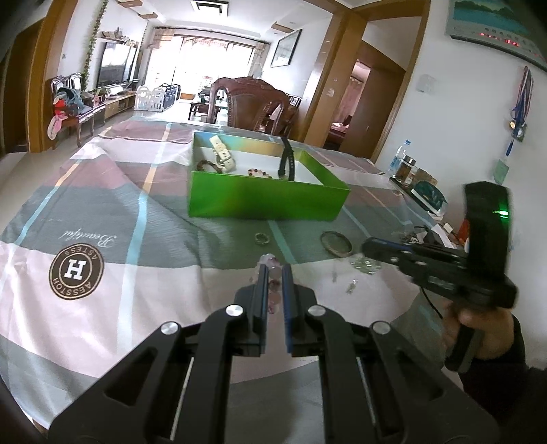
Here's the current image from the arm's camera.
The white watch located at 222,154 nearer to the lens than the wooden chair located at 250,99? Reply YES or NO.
YES

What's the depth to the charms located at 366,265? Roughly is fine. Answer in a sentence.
The range from the camera to the charms located at 366,265 is 20 cm.

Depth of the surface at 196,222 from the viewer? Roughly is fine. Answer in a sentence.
Measured from the camera, the surface at 196,222 is 28 cm away.

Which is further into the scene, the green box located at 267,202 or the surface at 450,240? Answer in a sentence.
From the camera's viewpoint, the farther of the green box located at 267,202 and the surface at 450,240 is the surface at 450,240.

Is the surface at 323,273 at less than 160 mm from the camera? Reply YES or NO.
NO

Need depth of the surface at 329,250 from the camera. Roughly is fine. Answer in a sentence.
The distance between the lens and the surface at 329,250 is 32 cm.

